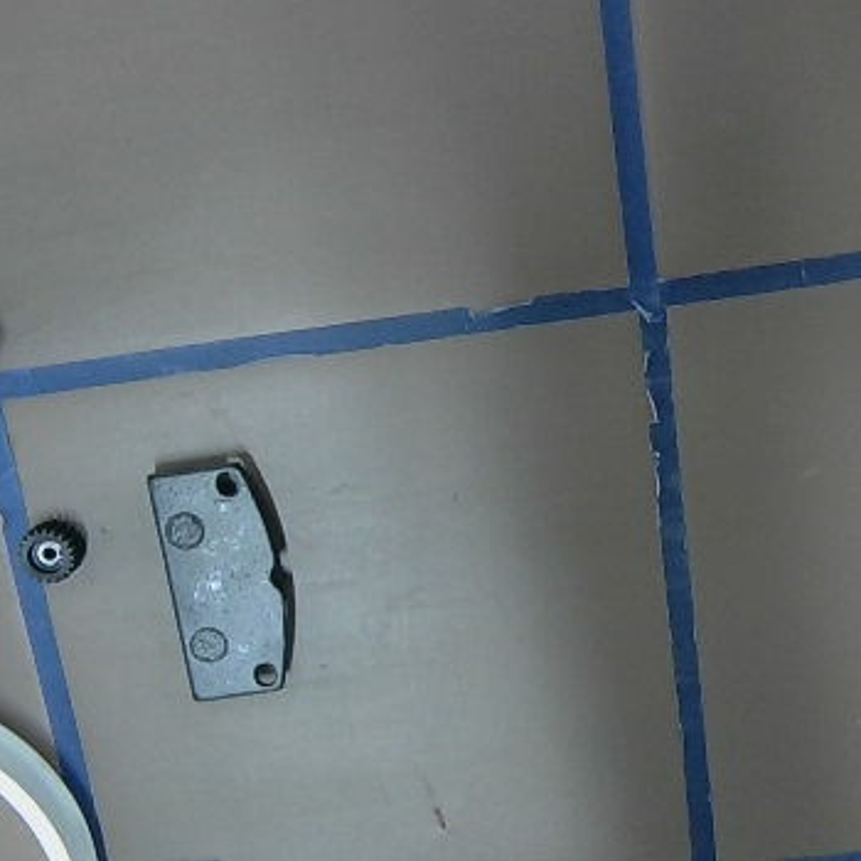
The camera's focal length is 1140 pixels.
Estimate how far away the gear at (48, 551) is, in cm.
41.0
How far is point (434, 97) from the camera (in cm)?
38.7
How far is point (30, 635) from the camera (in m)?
0.430
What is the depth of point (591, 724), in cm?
44.4
